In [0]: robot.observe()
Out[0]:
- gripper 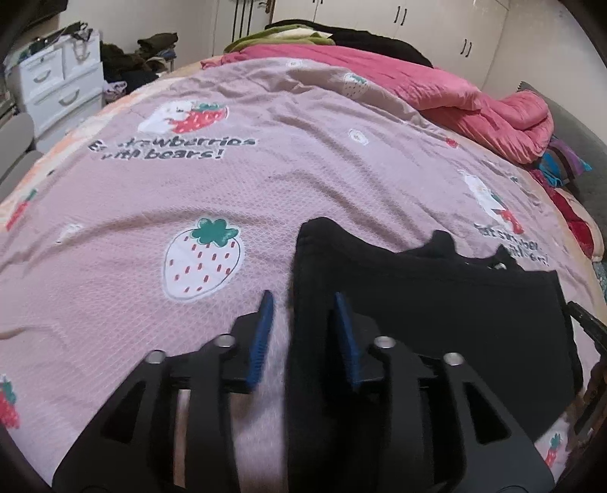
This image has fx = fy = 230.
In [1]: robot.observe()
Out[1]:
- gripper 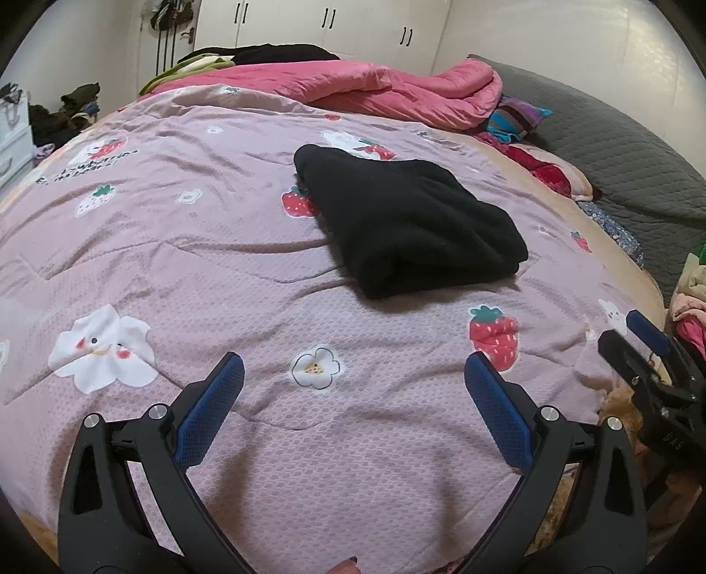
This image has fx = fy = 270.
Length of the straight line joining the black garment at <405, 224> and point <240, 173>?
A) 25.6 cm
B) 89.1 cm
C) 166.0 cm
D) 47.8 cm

A

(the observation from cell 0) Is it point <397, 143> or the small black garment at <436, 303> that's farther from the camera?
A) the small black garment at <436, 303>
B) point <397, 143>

B

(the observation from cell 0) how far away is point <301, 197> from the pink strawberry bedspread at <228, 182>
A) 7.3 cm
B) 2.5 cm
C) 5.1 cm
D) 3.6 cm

A

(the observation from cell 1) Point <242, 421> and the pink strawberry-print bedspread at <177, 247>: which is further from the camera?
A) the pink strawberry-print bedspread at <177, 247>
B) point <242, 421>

A

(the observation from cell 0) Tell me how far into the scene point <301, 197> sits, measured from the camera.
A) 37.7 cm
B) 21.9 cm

B

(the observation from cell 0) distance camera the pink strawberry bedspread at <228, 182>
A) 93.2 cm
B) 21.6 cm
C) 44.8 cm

B

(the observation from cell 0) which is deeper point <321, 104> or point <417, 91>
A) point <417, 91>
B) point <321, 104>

A

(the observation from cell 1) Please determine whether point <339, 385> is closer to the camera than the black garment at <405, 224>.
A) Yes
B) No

A

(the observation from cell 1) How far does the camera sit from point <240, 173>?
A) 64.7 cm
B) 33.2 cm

B

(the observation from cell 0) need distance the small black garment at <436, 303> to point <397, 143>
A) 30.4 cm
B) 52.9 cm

A

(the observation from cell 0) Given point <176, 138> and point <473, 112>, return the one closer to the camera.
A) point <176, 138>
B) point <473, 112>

A

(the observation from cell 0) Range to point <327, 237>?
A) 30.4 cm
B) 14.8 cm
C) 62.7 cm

B

